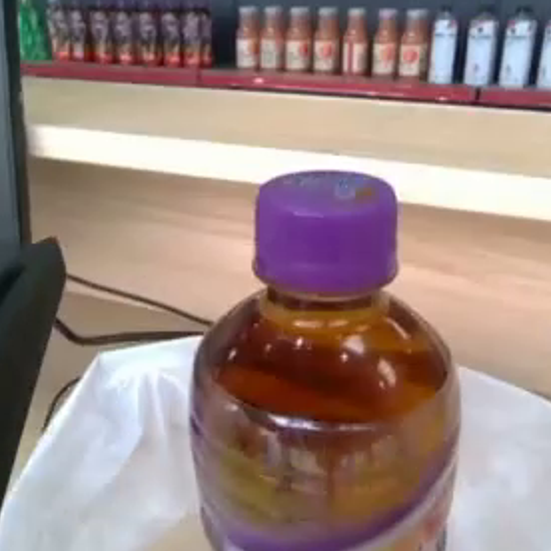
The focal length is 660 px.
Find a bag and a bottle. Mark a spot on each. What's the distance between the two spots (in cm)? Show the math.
Bag: at (116, 464), depth ≈ 22.9 cm
Bottle: at (324, 422), depth ≈ 13.1 cm
Offset across the image ≈ 7.4 cm
Depth offset = 22.9 - 13.1 = 9.8 cm
Straight-line distance = √(offset across the image² + depth offset²) = √(7.4² + 9.8²) = 12.3 cm
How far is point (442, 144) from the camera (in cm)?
31.6
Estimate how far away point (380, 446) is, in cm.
13.2
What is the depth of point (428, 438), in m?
0.14
